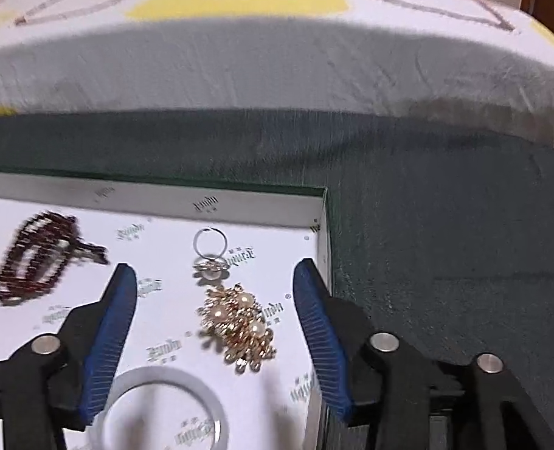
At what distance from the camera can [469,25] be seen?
0.346m

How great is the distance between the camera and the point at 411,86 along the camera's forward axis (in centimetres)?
34.0

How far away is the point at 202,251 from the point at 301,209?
0.067 metres

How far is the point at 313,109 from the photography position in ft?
1.149

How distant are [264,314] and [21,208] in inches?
8.19

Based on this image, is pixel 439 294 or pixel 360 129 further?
pixel 360 129

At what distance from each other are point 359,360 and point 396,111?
0.326 meters

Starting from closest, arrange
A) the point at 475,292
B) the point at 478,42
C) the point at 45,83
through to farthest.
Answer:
the point at 475,292
the point at 478,42
the point at 45,83

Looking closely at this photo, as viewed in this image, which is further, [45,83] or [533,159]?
[45,83]

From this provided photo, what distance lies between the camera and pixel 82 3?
1.480ft

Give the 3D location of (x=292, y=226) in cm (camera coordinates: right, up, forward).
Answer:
(1.0, -0.1, 24.3)

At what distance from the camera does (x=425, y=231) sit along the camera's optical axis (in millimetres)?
254

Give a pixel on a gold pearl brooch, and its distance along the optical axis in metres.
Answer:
(241, 328), 0.187 metres

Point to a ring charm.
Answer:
(210, 251)

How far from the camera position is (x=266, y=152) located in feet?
1.023

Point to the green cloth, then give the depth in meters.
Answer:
(483, 246), 0.245 meters

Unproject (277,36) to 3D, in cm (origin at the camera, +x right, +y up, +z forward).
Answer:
(0.5, 17.9, 32.7)

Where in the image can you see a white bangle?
(162,430)

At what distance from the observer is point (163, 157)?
30.7 centimetres

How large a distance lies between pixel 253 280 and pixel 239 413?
0.080m

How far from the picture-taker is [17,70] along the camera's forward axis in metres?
0.361

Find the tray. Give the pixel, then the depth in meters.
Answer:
(149, 177), 0.232 meters
